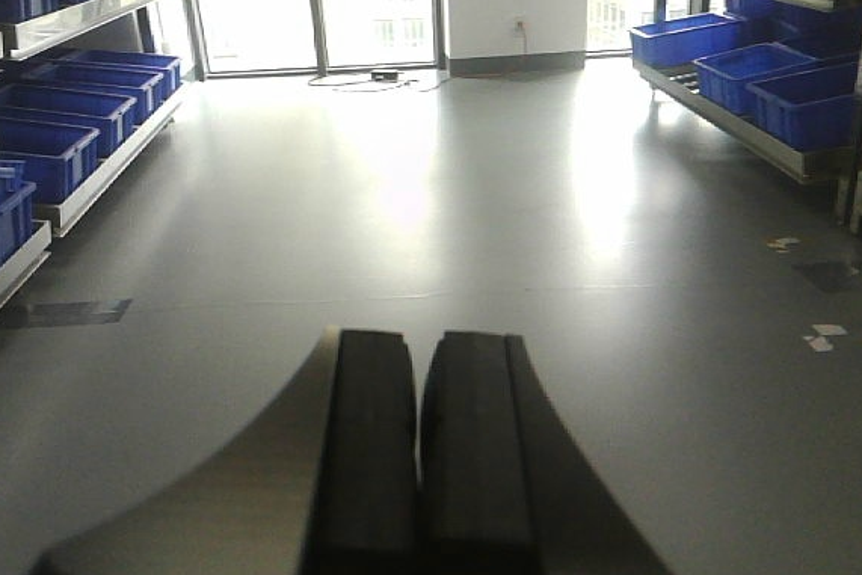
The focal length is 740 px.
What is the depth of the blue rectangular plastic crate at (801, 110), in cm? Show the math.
True size ≈ 35.6 cm
Endpoints: (753, 118), (853, 103)
Size in the image = √((853 - 753)² + (118 - 103)²) = 101 px
Depth = focal length · true size / size in the image = 740 · 35.6 / 101 = 260.8 cm
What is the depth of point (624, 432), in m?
1.494
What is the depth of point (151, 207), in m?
2.821
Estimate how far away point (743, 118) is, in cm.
280.0
